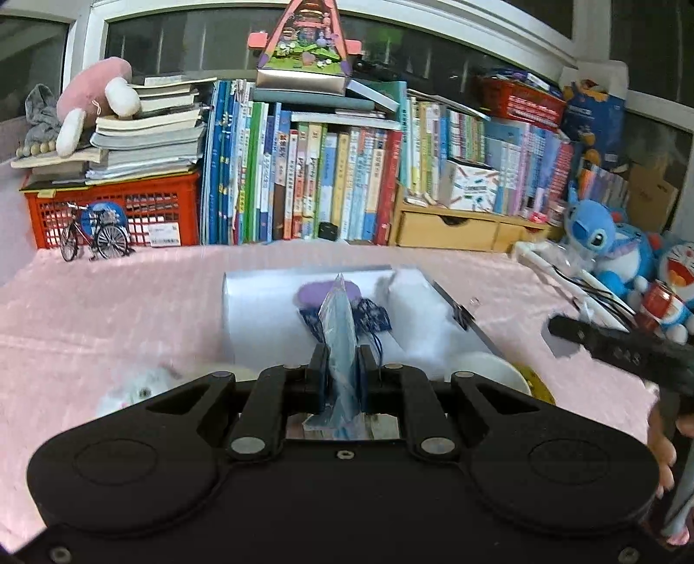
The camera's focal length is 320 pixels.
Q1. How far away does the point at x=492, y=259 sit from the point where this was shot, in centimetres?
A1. around 65.1cm

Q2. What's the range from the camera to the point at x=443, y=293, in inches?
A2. around 17.7in

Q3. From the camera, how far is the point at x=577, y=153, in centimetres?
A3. around 64.2cm

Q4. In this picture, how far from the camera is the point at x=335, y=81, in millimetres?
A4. around 510mm

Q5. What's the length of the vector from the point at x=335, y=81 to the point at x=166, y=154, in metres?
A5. around 0.318m

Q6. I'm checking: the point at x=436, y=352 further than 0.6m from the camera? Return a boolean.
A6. false

